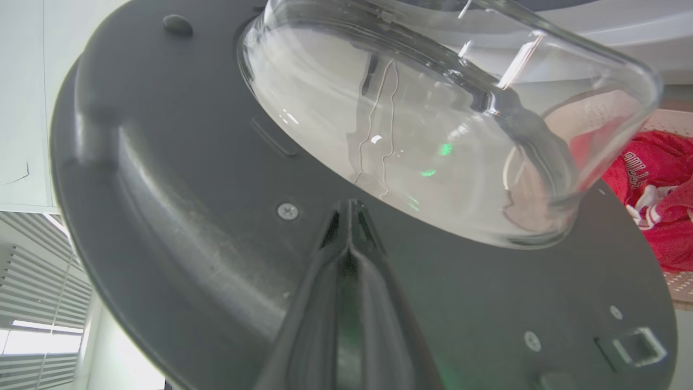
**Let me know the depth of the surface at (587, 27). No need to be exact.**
30 cm

